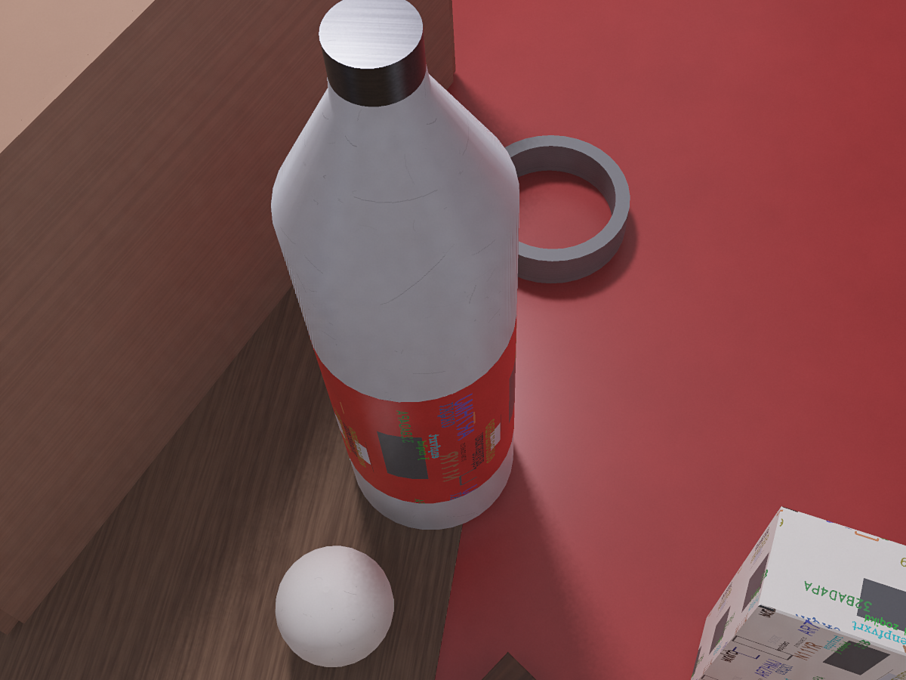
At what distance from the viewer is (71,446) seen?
0.50 meters

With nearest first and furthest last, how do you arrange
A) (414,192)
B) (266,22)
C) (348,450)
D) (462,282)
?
(414,192), (462,282), (266,22), (348,450)

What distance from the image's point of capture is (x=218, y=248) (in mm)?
538

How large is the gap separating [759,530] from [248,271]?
0.31 m

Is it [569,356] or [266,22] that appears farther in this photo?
[569,356]

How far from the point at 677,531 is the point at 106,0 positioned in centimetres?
37.1

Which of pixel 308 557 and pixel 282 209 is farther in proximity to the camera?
pixel 308 557

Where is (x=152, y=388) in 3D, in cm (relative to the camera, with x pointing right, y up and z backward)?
(-15.6, -2.5, -54.3)

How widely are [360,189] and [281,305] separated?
30.5 centimetres

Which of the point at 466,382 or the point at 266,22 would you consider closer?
the point at 466,382

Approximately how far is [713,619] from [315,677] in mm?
195

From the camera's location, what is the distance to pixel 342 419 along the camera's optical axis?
471 millimetres

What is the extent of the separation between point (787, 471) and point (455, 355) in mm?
255

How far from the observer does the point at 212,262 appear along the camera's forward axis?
0.54 m

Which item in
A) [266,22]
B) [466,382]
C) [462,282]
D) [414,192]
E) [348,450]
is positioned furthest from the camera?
[348,450]

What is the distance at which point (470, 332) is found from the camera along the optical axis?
38.4cm

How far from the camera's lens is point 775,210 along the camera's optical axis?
64.5cm

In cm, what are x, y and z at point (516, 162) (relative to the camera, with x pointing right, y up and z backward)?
(3.9, 10.9, -64.9)

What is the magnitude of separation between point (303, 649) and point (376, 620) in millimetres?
36

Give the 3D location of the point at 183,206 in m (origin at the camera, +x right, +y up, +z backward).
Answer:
(-0.127, 0.063, -0.493)

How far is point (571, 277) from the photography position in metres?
0.62

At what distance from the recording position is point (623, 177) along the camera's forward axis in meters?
0.63

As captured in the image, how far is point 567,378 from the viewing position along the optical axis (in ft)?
1.95
